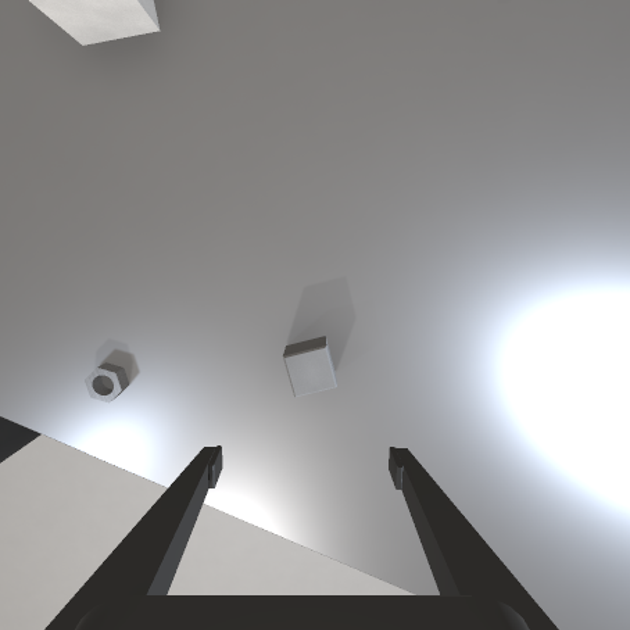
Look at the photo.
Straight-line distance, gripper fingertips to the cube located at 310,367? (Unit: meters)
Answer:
0.118 meters
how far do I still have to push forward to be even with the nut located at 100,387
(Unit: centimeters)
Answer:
14.8 centimeters
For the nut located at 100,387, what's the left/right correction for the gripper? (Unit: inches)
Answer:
6.5 inches left
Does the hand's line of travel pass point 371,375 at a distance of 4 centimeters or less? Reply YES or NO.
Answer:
NO
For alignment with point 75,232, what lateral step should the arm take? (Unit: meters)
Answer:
0.173 meters left
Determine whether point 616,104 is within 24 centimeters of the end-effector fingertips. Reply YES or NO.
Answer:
NO
